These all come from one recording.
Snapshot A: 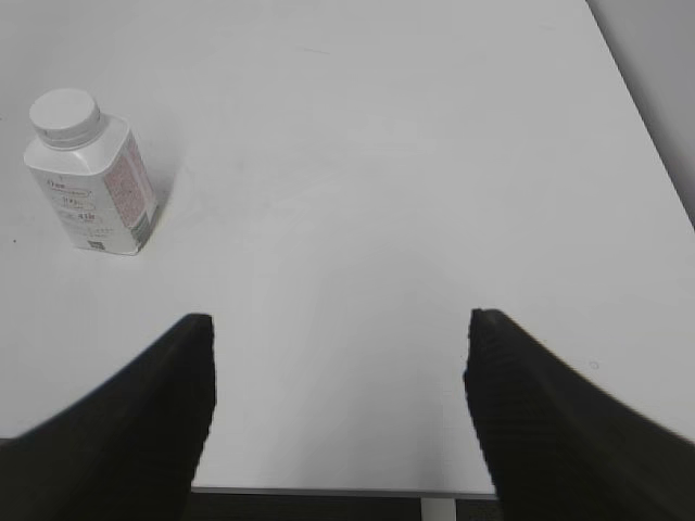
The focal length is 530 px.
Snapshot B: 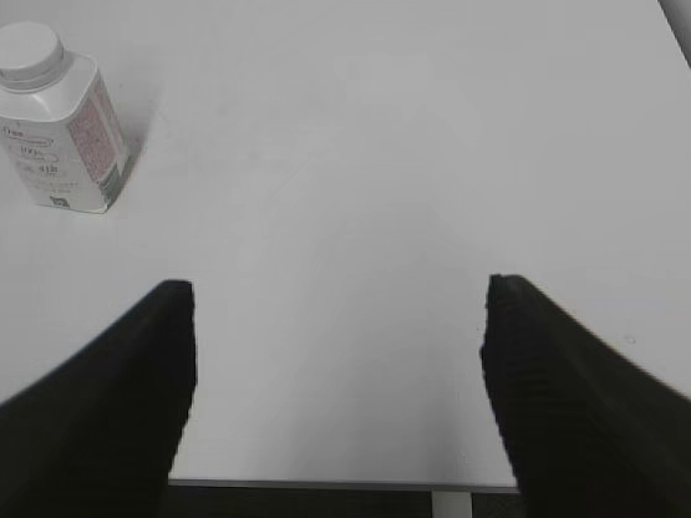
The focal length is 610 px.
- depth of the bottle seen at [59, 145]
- Roughly 36.1 cm.
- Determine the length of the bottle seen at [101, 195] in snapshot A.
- around 12.7 cm
